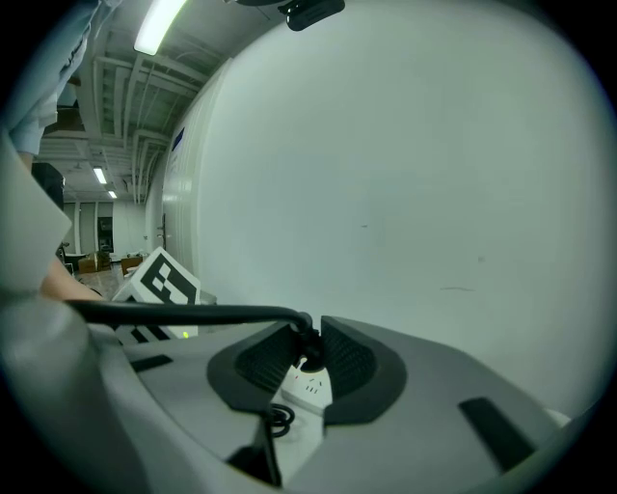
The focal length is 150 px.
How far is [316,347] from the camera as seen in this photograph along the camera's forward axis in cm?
9.1

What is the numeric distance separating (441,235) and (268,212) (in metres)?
0.310

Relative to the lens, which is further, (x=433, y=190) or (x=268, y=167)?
(x=268, y=167)

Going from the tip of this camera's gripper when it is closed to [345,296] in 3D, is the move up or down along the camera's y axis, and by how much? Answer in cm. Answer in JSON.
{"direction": "down", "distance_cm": 3.5}

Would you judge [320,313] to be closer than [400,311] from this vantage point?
No

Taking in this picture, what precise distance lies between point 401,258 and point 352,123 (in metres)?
0.228

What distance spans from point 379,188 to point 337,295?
182mm

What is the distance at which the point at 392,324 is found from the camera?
0.192 meters

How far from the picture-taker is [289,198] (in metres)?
0.277

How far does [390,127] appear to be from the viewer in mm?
165

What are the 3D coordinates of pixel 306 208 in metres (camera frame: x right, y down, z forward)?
(-0.006, -0.064, 0.257)

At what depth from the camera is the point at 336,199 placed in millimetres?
224

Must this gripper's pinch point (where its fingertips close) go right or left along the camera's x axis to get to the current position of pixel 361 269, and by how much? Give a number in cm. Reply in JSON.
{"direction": "right", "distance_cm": 8.5}

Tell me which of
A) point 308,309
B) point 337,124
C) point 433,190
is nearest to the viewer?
point 433,190

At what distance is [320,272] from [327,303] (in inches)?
2.34

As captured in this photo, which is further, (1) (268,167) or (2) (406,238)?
(1) (268,167)

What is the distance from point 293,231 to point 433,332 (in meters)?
0.289

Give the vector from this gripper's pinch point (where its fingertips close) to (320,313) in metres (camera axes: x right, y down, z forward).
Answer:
(0.028, 0.079, 0.156)

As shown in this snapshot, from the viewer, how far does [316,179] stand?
0.241 m

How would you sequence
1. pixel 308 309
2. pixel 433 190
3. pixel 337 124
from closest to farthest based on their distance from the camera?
pixel 433 190 < pixel 337 124 < pixel 308 309

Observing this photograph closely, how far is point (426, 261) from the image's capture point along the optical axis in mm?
161

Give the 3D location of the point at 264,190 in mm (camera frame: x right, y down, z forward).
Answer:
(-103, -123, 315)

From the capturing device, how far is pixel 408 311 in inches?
6.99

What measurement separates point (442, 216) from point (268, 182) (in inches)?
12.73

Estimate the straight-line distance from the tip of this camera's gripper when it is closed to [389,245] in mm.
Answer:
151

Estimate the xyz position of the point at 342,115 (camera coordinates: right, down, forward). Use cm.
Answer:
(5.8, -22.7, 20.4)

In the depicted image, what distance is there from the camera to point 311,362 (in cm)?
9.2
